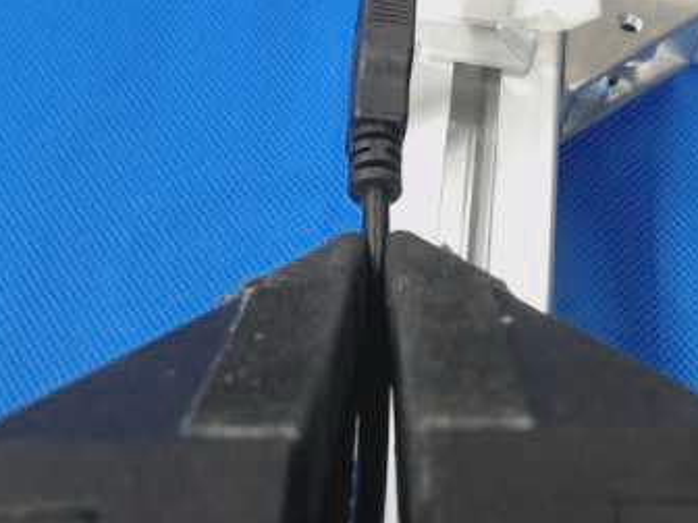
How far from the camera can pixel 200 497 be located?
8.5 cm

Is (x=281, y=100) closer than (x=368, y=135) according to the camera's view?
No

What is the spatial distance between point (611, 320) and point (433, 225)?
0.148ft

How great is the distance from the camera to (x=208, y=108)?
26.2 cm

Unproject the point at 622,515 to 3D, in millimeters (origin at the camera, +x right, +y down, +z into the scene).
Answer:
(17, 15, 82)

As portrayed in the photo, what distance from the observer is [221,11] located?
0.900 feet

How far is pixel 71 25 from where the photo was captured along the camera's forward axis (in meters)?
0.271

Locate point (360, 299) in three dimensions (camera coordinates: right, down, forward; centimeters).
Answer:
(0.1, 0.4, 14.1)

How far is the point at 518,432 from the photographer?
0.310 ft

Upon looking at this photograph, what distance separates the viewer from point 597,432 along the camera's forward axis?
9.3 cm

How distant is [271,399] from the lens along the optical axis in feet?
0.334

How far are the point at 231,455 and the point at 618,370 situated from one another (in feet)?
0.110

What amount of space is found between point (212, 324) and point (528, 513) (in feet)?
0.144

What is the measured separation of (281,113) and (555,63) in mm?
58

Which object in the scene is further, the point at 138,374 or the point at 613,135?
the point at 613,135

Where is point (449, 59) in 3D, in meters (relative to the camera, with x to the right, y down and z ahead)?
(0.017, -0.034, 0.229)

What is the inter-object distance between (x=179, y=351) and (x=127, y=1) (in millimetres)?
174

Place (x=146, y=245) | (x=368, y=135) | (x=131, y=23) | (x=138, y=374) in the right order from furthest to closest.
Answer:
(x=131, y=23) > (x=146, y=245) > (x=368, y=135) > (x=138, y=374)

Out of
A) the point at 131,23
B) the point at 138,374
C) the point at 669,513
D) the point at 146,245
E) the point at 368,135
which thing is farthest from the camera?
the point at 131,23

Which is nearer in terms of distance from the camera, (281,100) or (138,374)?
(138,374)

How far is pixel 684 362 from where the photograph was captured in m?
0.236

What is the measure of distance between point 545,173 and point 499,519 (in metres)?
0.141

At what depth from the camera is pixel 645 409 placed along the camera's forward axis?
9.5cm
